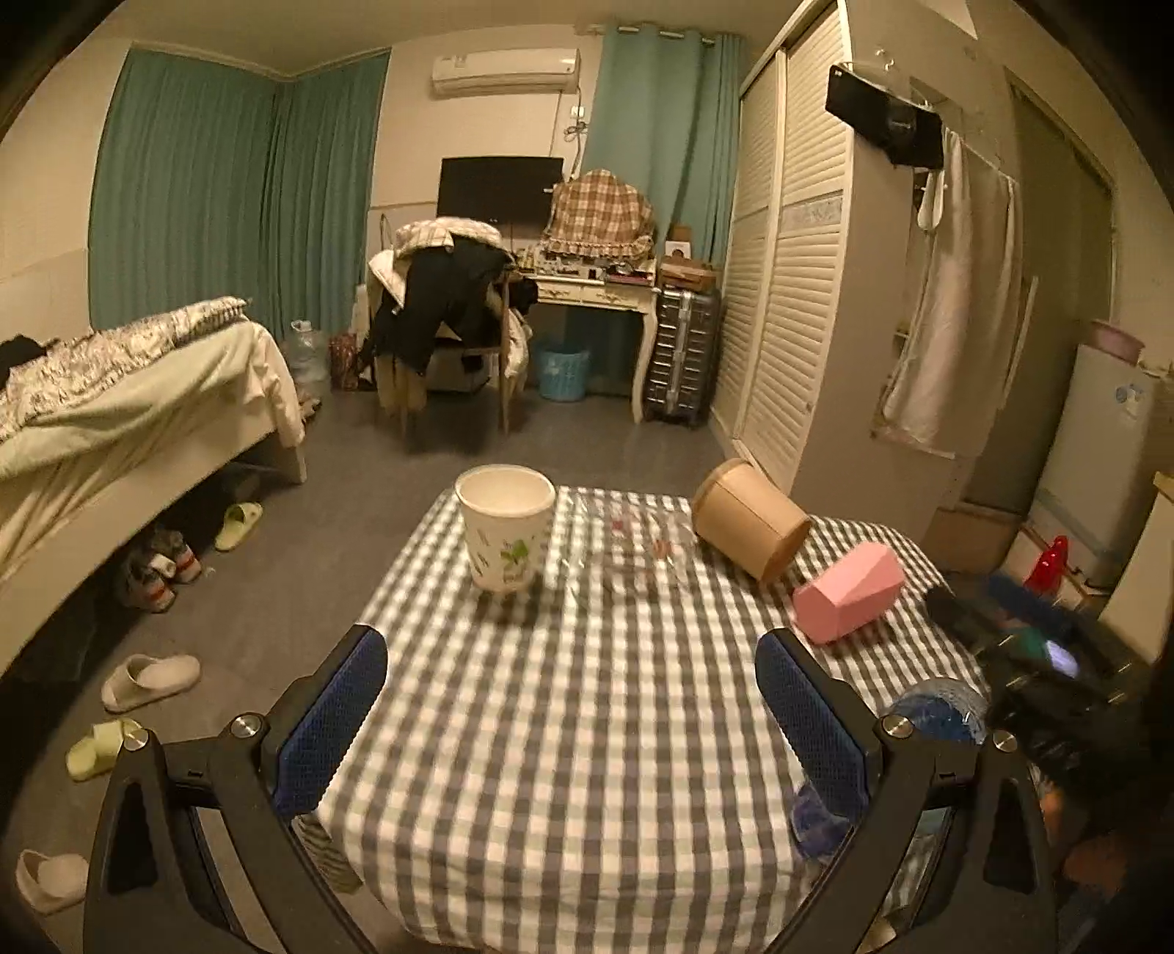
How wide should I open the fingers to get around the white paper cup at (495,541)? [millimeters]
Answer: ~62 mm
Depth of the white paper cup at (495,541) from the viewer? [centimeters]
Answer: ~31.2 cm
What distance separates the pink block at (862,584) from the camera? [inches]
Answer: ~11.6 in
